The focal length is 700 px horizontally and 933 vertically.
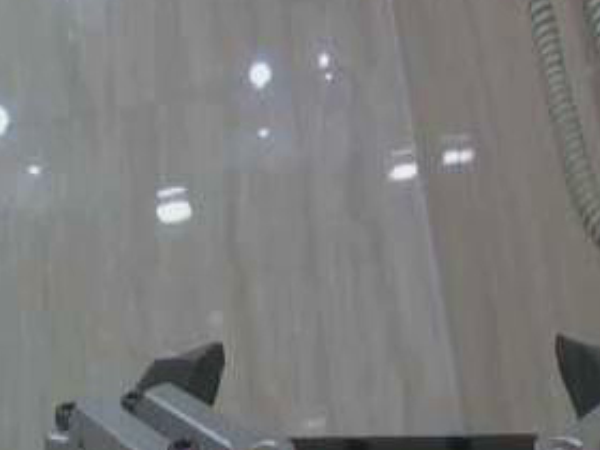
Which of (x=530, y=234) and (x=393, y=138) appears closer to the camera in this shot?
(x=530, y=234)

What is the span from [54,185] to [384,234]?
0.504 meters

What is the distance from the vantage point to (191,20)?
1.147 metres

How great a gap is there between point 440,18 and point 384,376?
0.368 m

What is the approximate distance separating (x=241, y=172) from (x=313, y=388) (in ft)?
0.899

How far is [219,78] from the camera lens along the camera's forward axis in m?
1.114

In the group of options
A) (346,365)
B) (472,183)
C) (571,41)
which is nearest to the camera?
(571,41)

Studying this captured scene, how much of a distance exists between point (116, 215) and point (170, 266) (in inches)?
4.26

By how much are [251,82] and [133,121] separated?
7.44 inches

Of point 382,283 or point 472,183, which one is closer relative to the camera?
point 472,183

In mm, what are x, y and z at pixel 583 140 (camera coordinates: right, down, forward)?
(192, -43, 449)

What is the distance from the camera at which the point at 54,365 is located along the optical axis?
1.007 meters

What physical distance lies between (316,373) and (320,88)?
1.110 feet

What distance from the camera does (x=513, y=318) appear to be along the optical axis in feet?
2.207

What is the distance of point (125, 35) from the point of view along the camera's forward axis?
1.148m

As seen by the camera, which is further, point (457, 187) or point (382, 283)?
point (382, 283)

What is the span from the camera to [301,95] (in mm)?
1088

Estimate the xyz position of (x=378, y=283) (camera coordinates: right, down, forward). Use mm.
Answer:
(114, 60, 982)

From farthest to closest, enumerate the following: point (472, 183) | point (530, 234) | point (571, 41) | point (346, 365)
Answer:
point (346, 365), point (472, 183), point (530, 234), point (571, 41)

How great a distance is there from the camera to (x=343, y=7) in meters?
1.124

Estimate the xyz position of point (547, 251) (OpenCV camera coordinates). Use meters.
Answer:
(0.204, 0.016, 0.553)

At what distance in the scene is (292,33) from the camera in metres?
1.122

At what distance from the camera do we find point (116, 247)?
3.449ft
